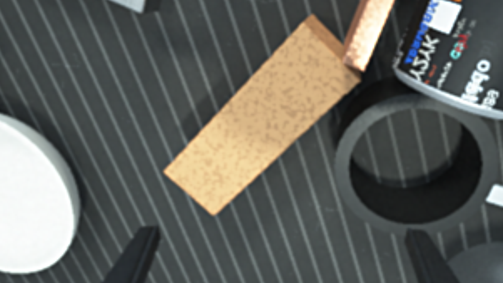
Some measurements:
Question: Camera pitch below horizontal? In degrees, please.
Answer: 64

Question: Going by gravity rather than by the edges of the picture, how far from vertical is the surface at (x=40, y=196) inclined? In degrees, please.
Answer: 90

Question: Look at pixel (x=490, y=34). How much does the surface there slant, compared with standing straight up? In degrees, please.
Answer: 78

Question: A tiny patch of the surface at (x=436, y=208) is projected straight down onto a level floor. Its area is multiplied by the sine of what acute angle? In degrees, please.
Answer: 0

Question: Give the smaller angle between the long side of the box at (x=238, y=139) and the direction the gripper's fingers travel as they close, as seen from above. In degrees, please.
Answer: 47

